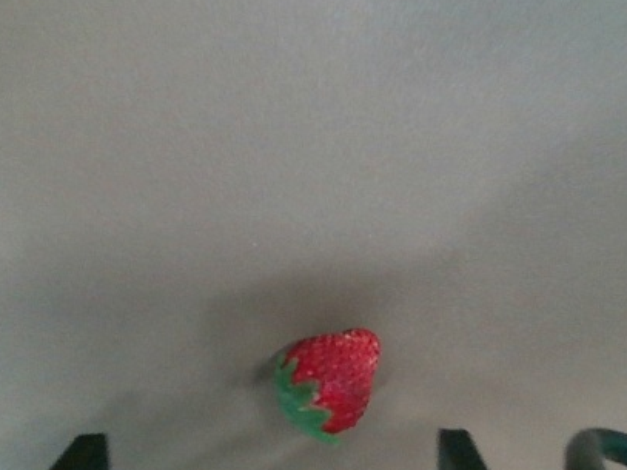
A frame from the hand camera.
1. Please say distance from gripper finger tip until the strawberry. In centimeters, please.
2.9
